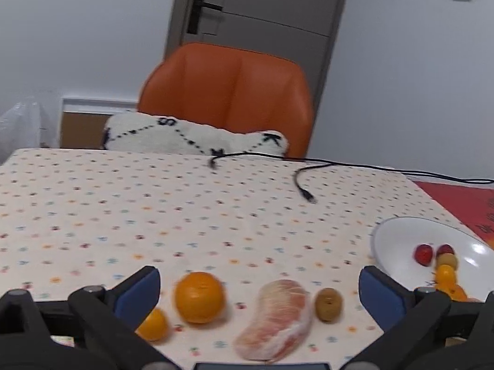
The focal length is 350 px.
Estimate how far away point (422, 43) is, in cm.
117.0
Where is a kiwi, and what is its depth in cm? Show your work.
Position in the image: (328, 303)
Endpoints: (314, 305), (343, 305)
Size in pixels = 343 - 314 = 29 px
True size ~ 2.3 cm
Distance from the camera = focal length * true size / size in pixels = 350 * 2.3 / 29 = 27.8 cm
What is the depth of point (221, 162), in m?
0.536
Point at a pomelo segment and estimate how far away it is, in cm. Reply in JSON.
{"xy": [276, 322], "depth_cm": 23.8}
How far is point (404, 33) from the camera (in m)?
1.258
